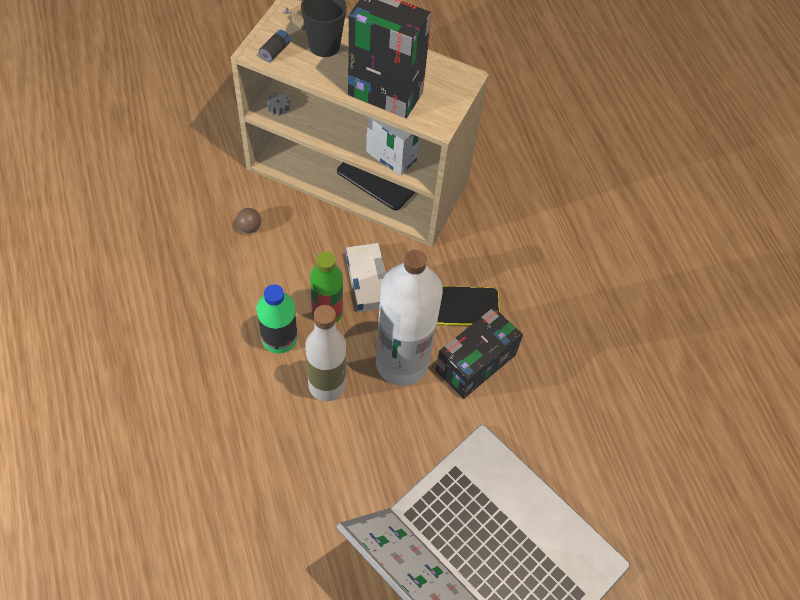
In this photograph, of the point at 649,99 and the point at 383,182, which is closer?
the point at 383,182

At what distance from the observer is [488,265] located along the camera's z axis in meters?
1.598

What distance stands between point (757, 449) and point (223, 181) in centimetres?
102.2

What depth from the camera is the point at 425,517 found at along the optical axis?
135.2 centimetres

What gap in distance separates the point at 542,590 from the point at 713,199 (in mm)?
815

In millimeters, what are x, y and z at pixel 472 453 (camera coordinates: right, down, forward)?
(112, 238, 1408)

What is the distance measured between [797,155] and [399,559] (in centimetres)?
113.5

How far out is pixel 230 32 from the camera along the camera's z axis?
184.7 cm

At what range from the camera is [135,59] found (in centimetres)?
179.6

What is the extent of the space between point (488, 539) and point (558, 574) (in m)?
0.111

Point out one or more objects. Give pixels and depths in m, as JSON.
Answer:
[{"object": "ball", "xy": [248, 220], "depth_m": 1.570}]

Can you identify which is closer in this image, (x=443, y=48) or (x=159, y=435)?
(x=159, y=435)

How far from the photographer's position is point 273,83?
1.591 m

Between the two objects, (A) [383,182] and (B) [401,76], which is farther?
(A) [383,182]

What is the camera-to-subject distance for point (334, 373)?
4.494 feet

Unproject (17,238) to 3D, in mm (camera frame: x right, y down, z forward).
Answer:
(-661, -106, 1573)

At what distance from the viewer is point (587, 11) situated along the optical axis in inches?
76.21

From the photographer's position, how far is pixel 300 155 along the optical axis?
1.686m
